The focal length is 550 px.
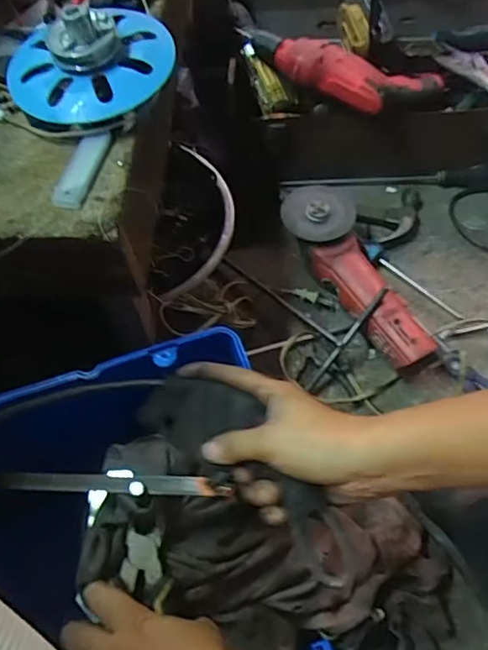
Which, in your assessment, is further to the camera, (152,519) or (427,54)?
(427,54)

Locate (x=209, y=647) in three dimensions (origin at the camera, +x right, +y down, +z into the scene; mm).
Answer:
(-23, 214, 371)

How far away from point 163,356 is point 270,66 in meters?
0.53

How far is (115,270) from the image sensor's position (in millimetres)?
479

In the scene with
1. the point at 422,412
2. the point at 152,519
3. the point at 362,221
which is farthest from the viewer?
the point at 362,221

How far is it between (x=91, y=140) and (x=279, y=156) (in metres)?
0.42

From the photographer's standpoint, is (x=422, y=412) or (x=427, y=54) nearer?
(x=422, y=412)

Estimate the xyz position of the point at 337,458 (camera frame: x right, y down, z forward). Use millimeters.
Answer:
(57, 82, 342)

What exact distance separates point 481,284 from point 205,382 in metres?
0.52

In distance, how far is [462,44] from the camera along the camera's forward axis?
85.9cm

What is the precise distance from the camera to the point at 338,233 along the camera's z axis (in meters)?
0.73

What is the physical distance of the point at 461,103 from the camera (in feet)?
2.69

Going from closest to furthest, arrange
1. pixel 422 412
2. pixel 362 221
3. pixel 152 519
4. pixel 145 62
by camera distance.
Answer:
pixel 422 412
pixel 152 519
pixel 145 62
pixel 362 221

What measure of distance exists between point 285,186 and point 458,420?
24.59 inches

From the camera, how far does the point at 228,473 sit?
385mm

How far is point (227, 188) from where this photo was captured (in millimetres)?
758

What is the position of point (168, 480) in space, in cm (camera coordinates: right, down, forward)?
(-5.6, 11.4, 40.9)

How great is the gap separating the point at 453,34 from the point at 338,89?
0.859ft

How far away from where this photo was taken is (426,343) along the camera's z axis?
2.148ft

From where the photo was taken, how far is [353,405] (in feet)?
2.25

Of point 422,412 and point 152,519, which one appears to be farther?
point 152,519

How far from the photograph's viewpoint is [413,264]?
2.606 feet

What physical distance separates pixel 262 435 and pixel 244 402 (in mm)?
40
